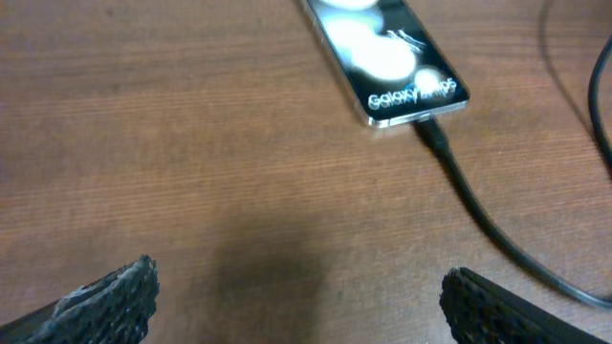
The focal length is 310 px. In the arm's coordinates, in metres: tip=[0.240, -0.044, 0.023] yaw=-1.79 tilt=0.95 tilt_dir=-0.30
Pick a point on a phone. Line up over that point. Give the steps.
Phone: at (404, 84)
Spot straight below the gripper: (294, 295)
Error right in the picture ≈ 0.062 m
Error up in the picture ≈ 0.116 m
Picture right, in the arm's axes = (cos(yaw), sin(yaw)) = (cos(-1.79), sin(-1.79)) = (-0.217, -0.976)
Picture up, in the arm's axes = (-sin(yaw), cos(yaw)) = (0.976, -0.217)
Move = error right * picture right + error up * picture up = 0.062 * (-0.217, -0.976) + 0.116 * (0.976, -0.217) = (0.100, -0.086) m
Target = tip + move = (0.240, -0.044) + (0.100, -0.086) = (0.340, -0.130) m
Distance to move = sqrt(0.100^2 + (-0.086)^2) = 0.132 m
Lined up already (within 0.02 m)? 0.132 >= 0.02, so no
